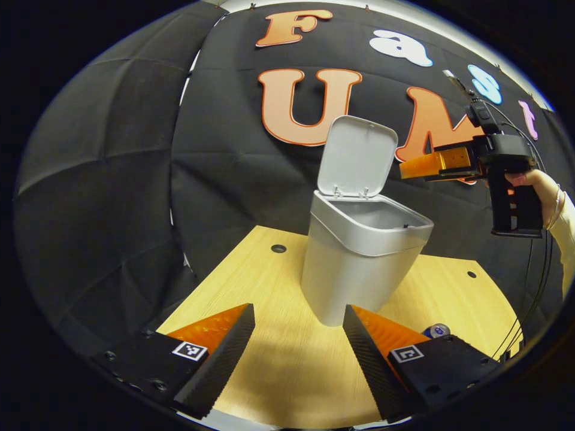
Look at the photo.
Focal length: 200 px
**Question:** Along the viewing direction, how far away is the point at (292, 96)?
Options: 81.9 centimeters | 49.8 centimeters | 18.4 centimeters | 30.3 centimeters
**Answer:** 49.8 centimeters

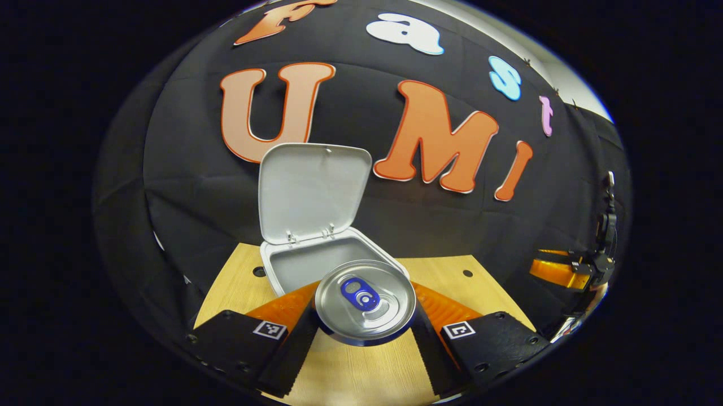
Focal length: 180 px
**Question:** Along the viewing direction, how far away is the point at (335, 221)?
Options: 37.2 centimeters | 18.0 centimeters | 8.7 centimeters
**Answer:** 37.2 centimeters

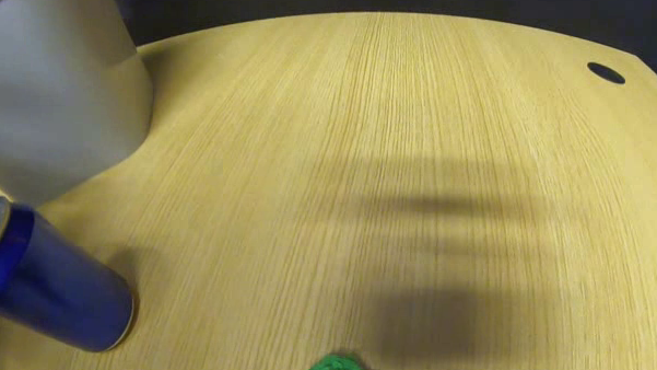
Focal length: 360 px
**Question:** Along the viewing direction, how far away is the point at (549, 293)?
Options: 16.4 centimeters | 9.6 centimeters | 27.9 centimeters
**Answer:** 16.4 centimeters

